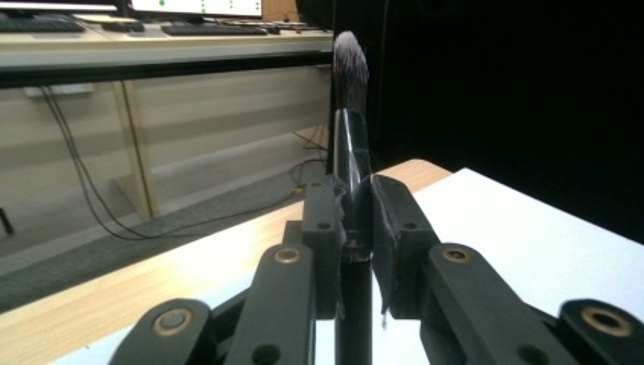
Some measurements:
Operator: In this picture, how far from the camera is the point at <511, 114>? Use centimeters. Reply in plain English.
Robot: The camera sees the point at <511, 114> at a depth of 100.3 cm.
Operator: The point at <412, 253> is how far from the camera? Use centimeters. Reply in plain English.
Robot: The camera sees the point at <412, 253> at a depth of 7.4 cm.
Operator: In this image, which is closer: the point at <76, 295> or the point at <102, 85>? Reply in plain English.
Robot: Out of the point at <76, 295> and the point at <102, 85>, closest to the camera is the point at <76, 295>.
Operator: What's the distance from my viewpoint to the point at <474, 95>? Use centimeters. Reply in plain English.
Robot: The camera sees the point at <474, 95> at a depth of 108.7 cm.
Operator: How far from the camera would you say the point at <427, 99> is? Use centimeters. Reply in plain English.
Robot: Judging by eye, the point at <427, 99> is 125.2 cm from the camera.
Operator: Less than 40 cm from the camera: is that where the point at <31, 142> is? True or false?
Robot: false
